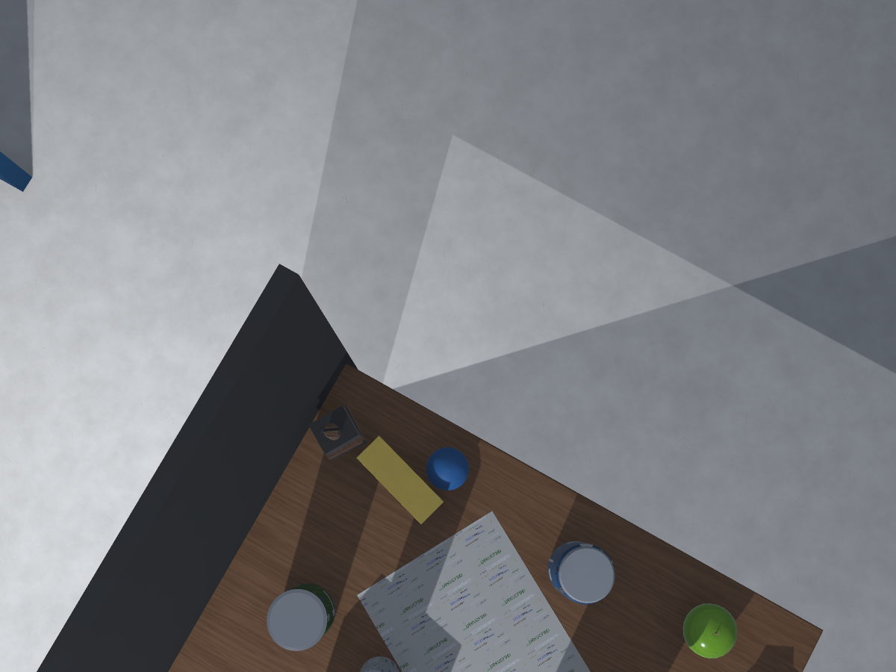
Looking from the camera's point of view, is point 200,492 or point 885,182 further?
point 885,182

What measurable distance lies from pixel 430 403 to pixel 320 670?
0.782 metres

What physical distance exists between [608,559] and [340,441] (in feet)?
1.197

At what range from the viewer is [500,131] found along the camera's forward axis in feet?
7.442

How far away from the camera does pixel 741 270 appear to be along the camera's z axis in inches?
87.69

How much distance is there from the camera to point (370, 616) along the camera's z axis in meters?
1.489

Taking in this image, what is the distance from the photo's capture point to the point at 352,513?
4.950 ft

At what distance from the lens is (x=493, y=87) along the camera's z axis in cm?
228.2

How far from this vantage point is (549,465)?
2.169 m

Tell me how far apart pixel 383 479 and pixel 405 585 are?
153 mm

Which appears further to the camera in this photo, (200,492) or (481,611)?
(481,611)

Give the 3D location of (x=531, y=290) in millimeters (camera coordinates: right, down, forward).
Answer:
(163, -90, 2220)

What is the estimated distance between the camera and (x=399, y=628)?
4.877 feet

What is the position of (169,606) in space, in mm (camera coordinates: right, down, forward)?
(-306, 298, 1245)

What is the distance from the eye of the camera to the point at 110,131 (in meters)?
2.265

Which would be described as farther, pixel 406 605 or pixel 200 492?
pixel 406 605

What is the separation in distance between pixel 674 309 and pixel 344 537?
0.972 metres
